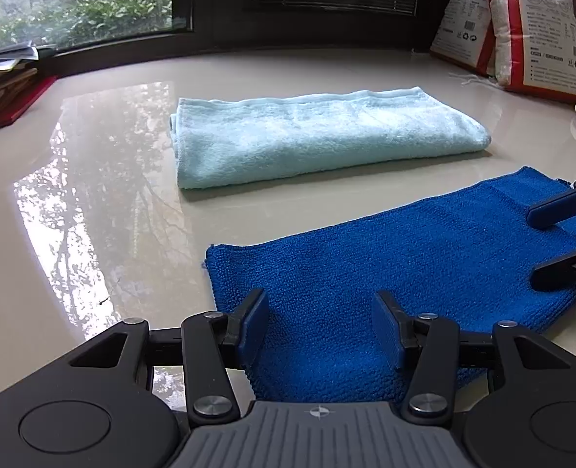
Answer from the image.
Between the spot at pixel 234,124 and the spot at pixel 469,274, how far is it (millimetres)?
241 millimetres.

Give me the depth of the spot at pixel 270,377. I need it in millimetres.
135 millimetres.

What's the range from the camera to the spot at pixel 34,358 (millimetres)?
144 millimetres.

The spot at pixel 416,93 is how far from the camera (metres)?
0.415 metres.

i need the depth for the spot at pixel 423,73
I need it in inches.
25.3 inches.

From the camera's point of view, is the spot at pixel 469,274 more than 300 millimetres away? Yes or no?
No.

